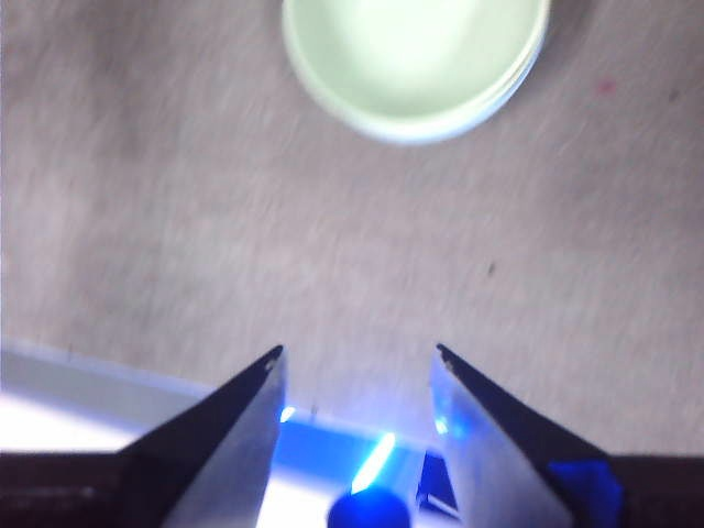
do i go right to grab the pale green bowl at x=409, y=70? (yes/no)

Yes

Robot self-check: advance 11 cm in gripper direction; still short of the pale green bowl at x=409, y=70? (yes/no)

Yes

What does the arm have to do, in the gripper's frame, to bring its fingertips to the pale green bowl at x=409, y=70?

3.2 cm to the right, 7.1 cm up, 25.3 cm forward

